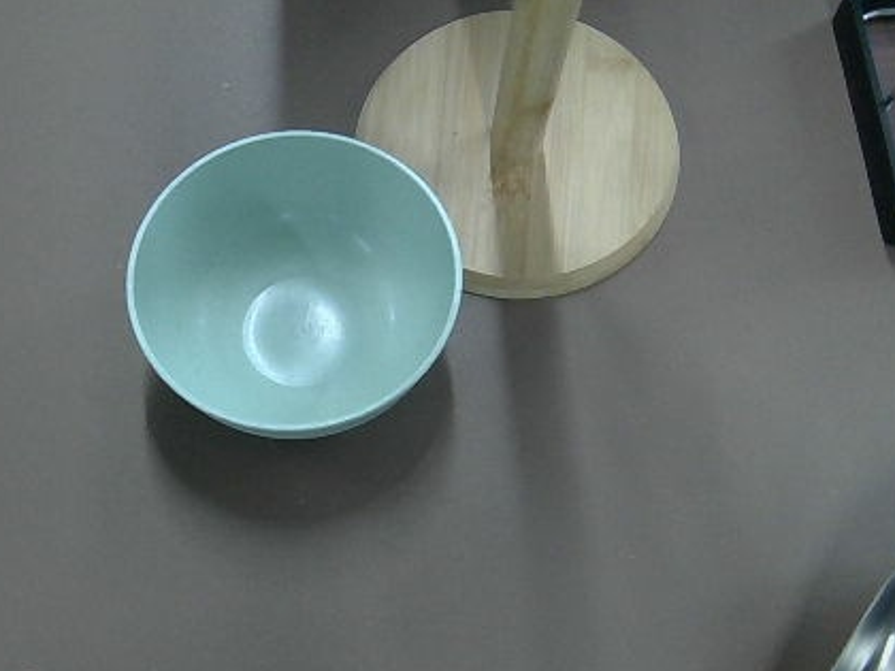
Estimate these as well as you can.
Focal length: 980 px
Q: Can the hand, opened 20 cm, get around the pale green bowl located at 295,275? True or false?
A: True.
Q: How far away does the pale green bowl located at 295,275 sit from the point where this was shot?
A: 44.1 cm.
